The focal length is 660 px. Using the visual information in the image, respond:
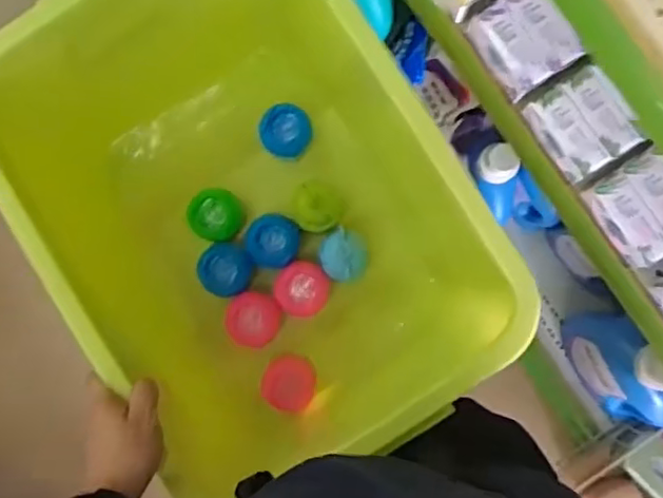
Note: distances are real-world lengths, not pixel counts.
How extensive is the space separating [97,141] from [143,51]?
111 millimetres

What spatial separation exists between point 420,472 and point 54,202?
48.6cm

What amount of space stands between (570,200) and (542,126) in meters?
0.095

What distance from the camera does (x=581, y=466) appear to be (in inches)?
43.98

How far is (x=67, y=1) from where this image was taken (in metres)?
0.610

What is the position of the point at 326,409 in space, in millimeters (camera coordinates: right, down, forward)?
(-7, 194, 798)

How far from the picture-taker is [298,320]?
0.833 metres

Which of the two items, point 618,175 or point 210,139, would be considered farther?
point 210,139

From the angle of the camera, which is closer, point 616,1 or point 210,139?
point 616,1

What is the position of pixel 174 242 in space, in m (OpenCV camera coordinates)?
(-0.198, -0.009, 0.828)

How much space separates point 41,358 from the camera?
186.2 cm

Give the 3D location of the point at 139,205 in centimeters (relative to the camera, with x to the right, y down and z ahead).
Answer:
(-23.0, -5.2, 79.0)

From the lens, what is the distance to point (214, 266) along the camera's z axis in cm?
81.9

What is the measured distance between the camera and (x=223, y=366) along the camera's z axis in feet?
2.714

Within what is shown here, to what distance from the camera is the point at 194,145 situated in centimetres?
81.2

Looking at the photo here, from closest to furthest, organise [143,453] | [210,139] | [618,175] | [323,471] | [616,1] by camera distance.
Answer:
[323,471] < [616,1] < [143,453] < [618,175] < [210,139]

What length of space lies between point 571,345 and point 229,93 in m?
0.710

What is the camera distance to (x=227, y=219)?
0.818 meters

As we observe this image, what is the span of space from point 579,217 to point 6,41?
0.614 m

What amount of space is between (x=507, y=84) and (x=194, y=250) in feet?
1.390

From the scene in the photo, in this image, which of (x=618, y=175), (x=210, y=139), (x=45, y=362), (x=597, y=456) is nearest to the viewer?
(x=618, y=175)

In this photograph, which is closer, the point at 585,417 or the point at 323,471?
the point at 323,471

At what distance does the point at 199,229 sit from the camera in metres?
0.828
